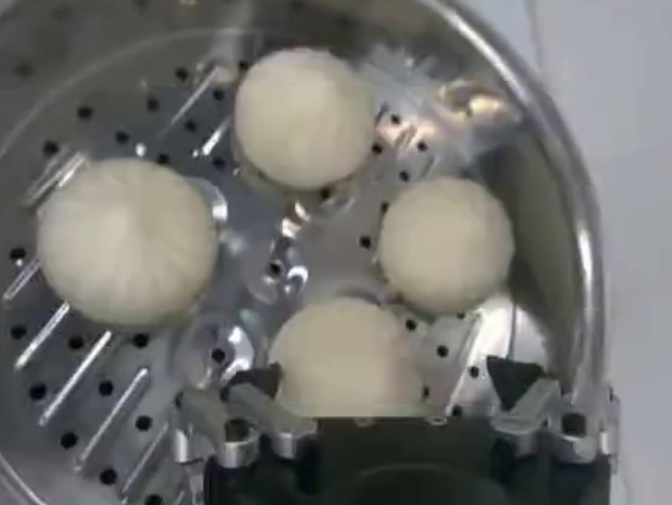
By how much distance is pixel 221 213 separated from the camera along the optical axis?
0.880ft

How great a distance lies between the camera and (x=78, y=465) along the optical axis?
0.725 ft

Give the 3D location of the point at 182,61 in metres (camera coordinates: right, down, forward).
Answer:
(-0.084, -0.104, 0.285)

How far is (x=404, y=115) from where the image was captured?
30.3cm

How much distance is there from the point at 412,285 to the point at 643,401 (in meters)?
0.310

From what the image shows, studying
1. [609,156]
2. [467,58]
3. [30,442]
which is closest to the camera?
[30,442]

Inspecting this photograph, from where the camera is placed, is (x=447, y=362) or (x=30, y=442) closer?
(x=30, y=442)

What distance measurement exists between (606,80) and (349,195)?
358 millimetres

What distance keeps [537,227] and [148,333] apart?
0.195 meters

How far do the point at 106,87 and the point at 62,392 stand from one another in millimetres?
151

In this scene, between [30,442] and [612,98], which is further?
[612,98]

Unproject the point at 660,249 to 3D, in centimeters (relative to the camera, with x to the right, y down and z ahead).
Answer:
(31.2, -0.3, 47.4)

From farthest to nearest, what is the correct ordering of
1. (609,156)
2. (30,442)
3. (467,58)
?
(609,156) → (467,58) → (30,442)

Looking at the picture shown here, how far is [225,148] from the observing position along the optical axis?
0.917ft

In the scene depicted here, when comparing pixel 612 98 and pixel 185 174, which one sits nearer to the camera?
pixel 185 174

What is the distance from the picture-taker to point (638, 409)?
427mm

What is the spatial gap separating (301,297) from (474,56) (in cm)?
15.4

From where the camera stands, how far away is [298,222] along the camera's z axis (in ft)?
0.908

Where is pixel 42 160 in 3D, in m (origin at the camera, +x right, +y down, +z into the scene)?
(-0.141, -0.044, 0.254)

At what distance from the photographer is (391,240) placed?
10.23 inches

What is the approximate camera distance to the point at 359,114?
25.7cm

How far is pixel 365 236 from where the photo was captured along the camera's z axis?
0.933 feet

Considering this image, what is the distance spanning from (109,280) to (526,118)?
0.678ft
